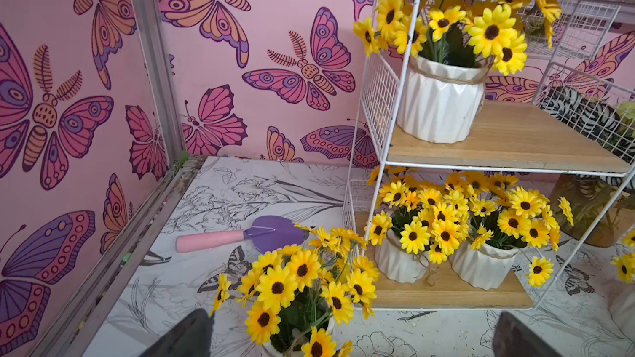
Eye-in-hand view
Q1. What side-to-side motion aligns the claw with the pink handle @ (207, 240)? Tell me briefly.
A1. Roughly 0.237m left.

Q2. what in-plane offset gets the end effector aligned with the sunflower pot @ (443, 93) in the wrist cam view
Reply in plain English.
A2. 0.094m right and 0.018m up to line up with the sunflower pot @ (443, 93).

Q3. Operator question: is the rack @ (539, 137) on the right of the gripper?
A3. Yes

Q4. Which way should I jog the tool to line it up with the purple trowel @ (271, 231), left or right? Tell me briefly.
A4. Left for the purple trowel @ (271, 231).

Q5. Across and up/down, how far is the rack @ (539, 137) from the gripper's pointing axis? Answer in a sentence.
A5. The in-plane displacement from the gripper axis to the rack @ (539, 137) amounts to 0.241m right and 0.046m down.

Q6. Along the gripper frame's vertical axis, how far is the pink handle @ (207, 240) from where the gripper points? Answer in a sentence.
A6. The up/down move of the end effector in its own frame that lines it up with the pink handle @ (207, 240) is 0.223m down.

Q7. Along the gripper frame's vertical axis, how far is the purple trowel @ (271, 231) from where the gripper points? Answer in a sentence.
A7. The up/down offset of the purple trowel @ (271, 231) from the tool axis, in the gripper frame, is 0.226m down.

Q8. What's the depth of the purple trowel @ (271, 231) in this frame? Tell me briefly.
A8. Around 0.487m.

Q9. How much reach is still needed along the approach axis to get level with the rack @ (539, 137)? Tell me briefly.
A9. About 0.279m.

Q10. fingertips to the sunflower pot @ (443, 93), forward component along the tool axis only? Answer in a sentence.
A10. That'd be 0.231m.

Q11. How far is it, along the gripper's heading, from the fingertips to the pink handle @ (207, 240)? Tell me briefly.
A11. Estimated 0.299m.

